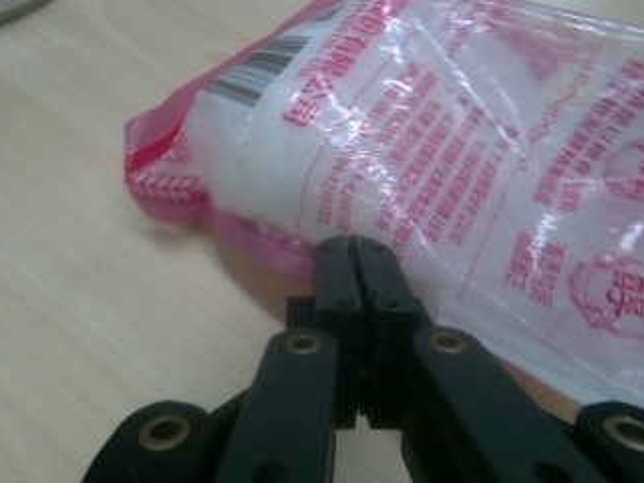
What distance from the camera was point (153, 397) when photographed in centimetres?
11.8

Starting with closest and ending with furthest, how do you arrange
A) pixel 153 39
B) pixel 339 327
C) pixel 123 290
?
1. pixel 339 327
2. pixel 123 290
3. pixel 153 39

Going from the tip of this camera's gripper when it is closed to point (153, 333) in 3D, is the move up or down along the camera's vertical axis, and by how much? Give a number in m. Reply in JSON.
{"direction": "down", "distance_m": 0.020}

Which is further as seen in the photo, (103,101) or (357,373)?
(103,101)

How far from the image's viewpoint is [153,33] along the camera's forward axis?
193 mm

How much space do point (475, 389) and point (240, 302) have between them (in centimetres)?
8.8

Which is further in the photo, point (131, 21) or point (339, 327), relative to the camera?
point (131, 21)

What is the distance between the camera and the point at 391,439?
120 millimetres

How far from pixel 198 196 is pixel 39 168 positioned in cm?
6.3

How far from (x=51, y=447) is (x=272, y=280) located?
0.074 metres

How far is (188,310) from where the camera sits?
0.131 metres

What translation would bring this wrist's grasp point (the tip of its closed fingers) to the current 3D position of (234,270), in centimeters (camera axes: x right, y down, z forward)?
(-3.3, 0.3, 2.7)

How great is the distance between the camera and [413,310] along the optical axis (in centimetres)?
7.7

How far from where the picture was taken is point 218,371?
0.123 meters

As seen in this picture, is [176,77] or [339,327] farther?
[176,77]

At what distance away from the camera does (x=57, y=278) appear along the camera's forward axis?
0.131 m

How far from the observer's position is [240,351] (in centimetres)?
12.7

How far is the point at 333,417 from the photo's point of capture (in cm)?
5.6

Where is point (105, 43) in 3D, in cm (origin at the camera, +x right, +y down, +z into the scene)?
(-9.4, -8.7, 18.6)

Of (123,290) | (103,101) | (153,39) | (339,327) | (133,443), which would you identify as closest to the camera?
(133,443)

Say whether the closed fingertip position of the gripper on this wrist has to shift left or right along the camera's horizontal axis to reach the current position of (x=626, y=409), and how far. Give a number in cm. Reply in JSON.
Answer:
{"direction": "right", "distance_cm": 3.5}

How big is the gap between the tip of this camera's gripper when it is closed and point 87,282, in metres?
0.079

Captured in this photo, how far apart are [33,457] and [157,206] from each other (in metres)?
0.076

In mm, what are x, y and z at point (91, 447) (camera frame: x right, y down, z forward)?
(-59, 53, 110)

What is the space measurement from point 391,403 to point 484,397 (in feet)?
0.071

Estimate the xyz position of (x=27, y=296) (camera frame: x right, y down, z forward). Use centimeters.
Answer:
(-8.8, 1.7, 12.7)

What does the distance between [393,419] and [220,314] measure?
2.79 inches
